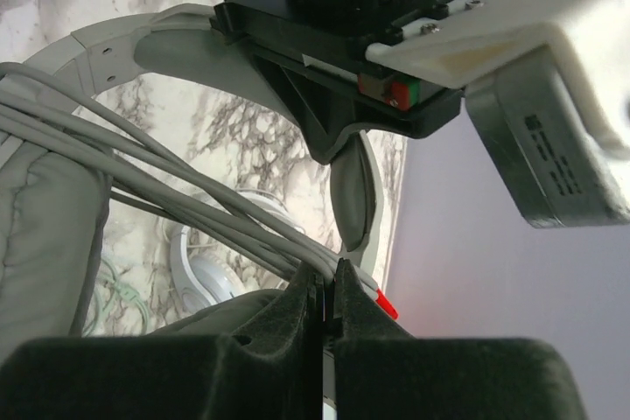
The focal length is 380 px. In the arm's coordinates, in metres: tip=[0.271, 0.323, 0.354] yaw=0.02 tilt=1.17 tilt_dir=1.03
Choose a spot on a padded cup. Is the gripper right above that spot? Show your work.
Padded cup: pixel (25, 237)
Where the gripper would land: (71, 240)
Gap right in the picture ≈ -0.084 m
Gap up in the picture ≈ 0.012 m
Picture right, in the arm's axes = (cos(yaw), sin(yaw)) = (cos(0.02), sin(0.02)) = (1.000, 0.020)
Picture up, in the arm's axes = (-sin(yaw), cos(yaw)) = (-0.020, 1.000)
Move = gap right · picture right + gap up · picture up = -0.084 · (1.000, 0.020) + 0.012 · (-0.020, 1.000) = (-0.084, 0.010) m
New position = tip + move = (0.271, 0.323) + (-0.084, 0.010) = (0.187, 0.333) m
Length of the move = √((-0.084)² + 0.010²) = 0.085 m
Lined up (within 0.02 m)? 0.085 ≥ 0.02, so no
